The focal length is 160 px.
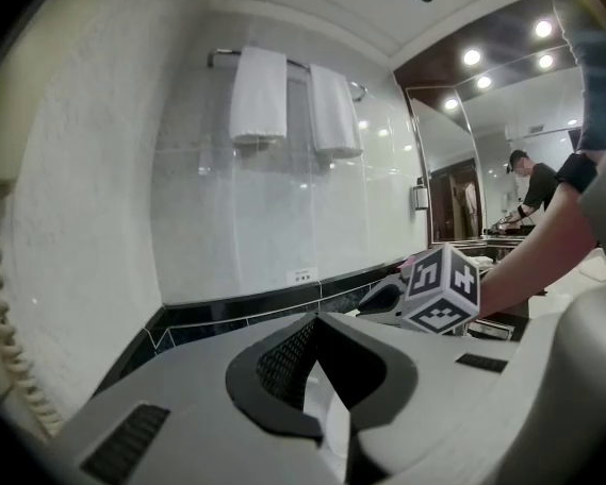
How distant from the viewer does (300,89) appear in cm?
43.6

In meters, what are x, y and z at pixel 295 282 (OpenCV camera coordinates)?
(-0.023, 0.122, 0.485)

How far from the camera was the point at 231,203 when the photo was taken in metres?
0.401

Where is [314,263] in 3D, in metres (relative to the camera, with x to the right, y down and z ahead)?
(0.036, 0.066, 0.505)

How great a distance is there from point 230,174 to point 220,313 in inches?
14.81

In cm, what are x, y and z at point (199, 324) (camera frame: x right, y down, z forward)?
(-28.9, 23.1, 38.9)

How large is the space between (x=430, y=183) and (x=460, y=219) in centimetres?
124.4

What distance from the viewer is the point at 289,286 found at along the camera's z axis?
47.8cm

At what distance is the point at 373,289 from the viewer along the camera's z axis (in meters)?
0.278

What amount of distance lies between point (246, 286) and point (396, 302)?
0.369 meters

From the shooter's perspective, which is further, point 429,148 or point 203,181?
point 429,148

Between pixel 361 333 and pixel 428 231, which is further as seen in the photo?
pixel 428 231

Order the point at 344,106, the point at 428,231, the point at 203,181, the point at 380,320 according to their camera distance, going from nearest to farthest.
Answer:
the point at 380,320 < the point at 203,181 < the point at 344,106 < the point at 428,231

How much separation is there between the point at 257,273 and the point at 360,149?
46.7cm

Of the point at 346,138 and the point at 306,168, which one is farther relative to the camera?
the point at 306,168

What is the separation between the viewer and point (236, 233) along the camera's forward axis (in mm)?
412

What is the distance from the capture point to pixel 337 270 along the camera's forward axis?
1.770 feet

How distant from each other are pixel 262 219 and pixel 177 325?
0.386m

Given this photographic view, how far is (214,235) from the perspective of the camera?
392 millimetres

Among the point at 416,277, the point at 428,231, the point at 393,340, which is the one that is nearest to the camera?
the point at 393,340

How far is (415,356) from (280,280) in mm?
436

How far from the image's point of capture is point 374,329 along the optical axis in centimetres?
8.2

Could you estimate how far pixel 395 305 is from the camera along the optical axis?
20.7 centimetres
